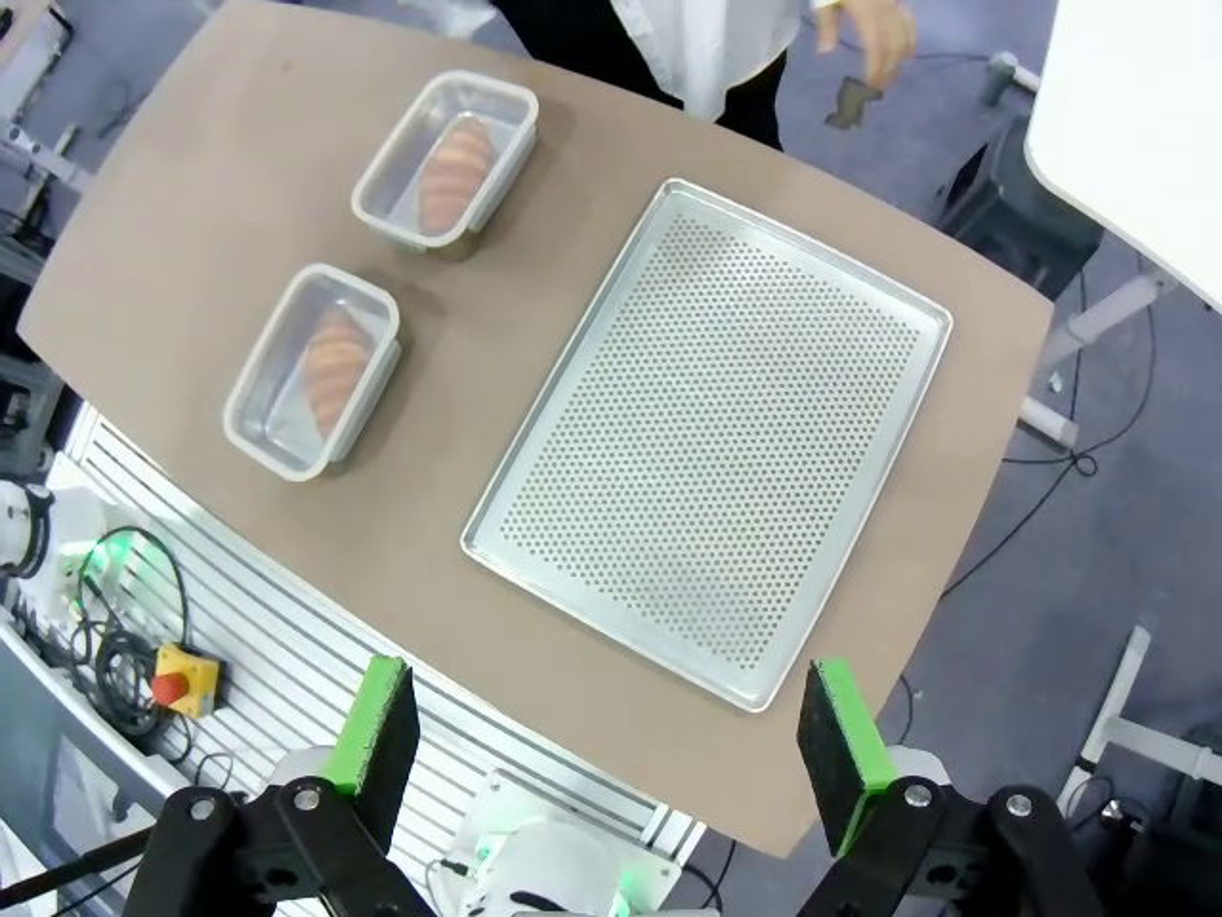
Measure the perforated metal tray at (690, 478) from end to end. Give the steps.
True size ≈ 41.0 cm
Edge pixels: (607, 636), (818, 243)
Size in the image = sqrt((818 - 607)^2 + (636 - 243)^2) = 446 px
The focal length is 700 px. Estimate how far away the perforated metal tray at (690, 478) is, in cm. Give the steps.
Depth = focal length * true size / size in the image = 700 * 41.0 / 446 = 64.3 cm
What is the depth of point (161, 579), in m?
0.794
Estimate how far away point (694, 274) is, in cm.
62.8
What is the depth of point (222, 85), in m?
0.732
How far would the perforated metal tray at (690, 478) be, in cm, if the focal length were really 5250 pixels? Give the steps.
Depth = focal length * true size / size in the image = 5250 * 41.0 / 446 = 482.6 cm
